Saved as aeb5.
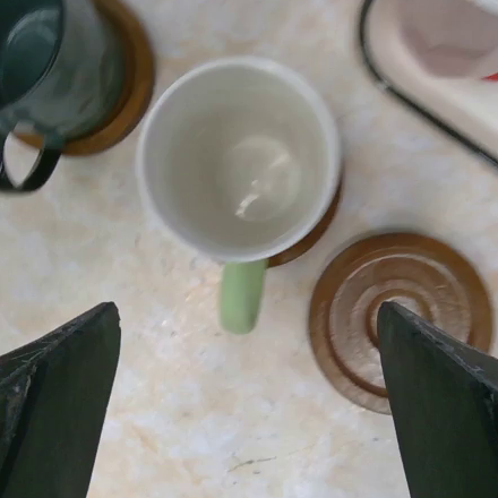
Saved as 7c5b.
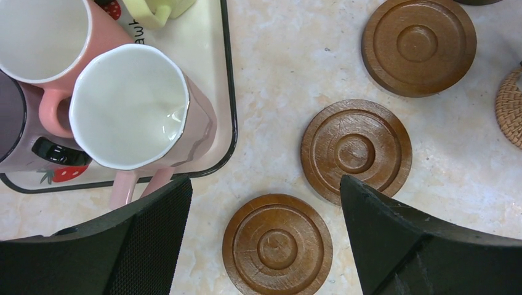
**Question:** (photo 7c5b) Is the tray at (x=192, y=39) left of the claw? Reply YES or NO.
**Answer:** YES

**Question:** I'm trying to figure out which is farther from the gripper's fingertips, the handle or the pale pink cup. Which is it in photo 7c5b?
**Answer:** pale pink cup

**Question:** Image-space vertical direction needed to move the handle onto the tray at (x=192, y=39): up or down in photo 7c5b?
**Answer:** up

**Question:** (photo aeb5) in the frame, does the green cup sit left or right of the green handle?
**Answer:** left

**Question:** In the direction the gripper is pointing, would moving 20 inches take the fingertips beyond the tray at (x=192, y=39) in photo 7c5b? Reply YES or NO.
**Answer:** YES

